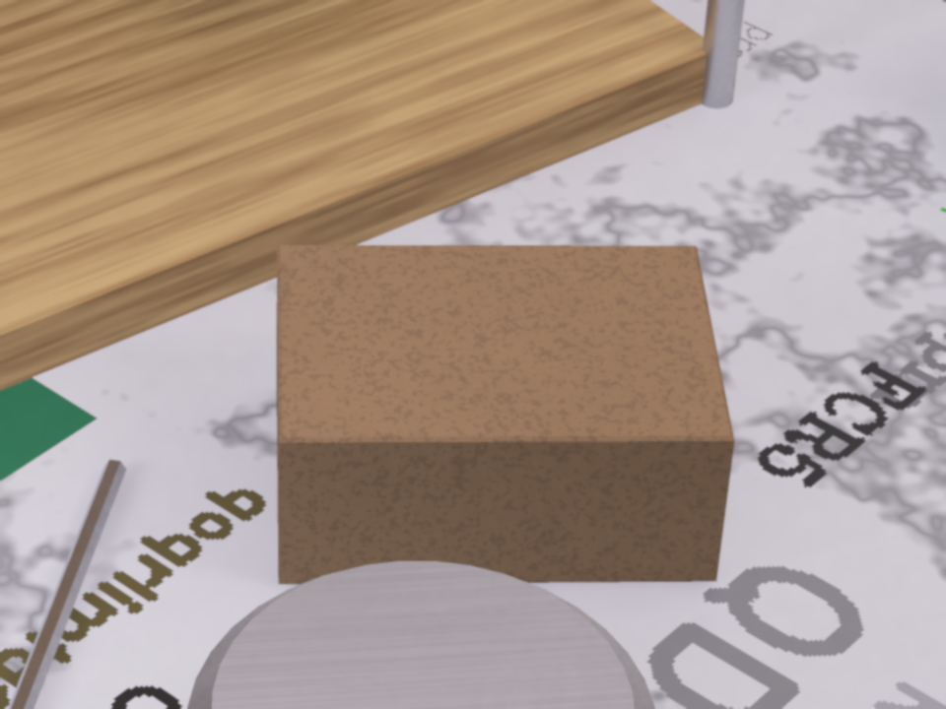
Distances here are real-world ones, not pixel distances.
Tell me the distance between the point at column 585, row 600 and the point at column 417, row 265. A rough figure will do. Say it as you would aloud.
Answer: Eight centimetres.
Distance of the point at column 585, row 600 from the lens? A rough figure will do. Say it as you would aloud.
Answer: Sixty-five centimetres.
Tell me how far into the scene the box at pixel column 500, row 412 sits, measured from the camera. A rough figure will do. Say it as you would aloud.
Answer: Sixty-three centimetres.
